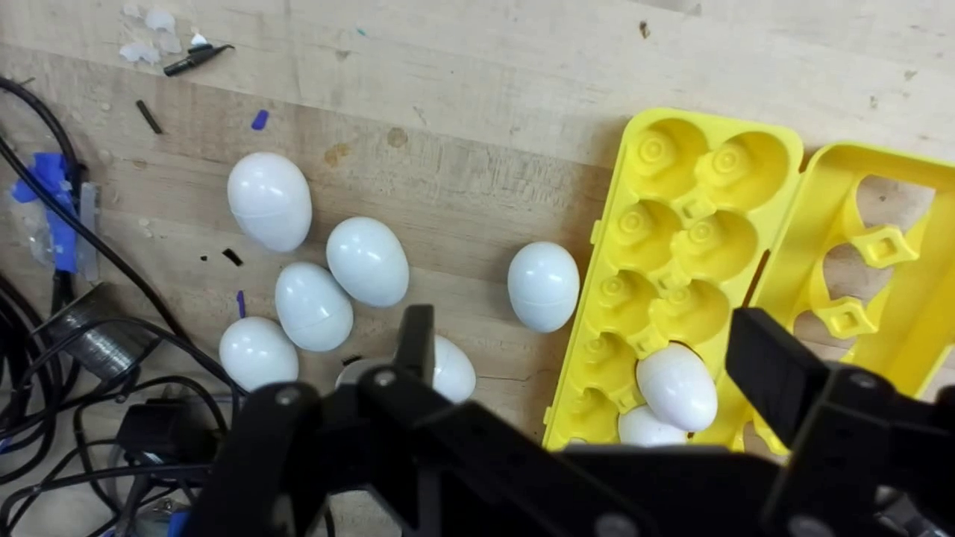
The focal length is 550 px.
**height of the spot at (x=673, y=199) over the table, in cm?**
Its height is 2.9 centimeters.

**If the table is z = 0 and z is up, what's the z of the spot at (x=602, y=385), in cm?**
It's 2.2 centimeters up.

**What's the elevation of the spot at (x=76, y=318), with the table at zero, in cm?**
It's 3.9 centimeters up.

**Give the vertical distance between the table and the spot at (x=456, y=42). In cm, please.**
Its height is 0.0 centimeters.

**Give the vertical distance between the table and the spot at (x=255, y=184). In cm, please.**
Its height is 3.8 centimeters.

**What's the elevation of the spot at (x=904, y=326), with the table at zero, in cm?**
It's 3.2 centimeters up.

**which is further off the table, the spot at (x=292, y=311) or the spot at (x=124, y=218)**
It's the spot at (x=292, y=311).

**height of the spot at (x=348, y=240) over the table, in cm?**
Its height is 3.5 centimeters.

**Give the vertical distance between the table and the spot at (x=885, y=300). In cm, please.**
Its height is 2.7 centimeters.

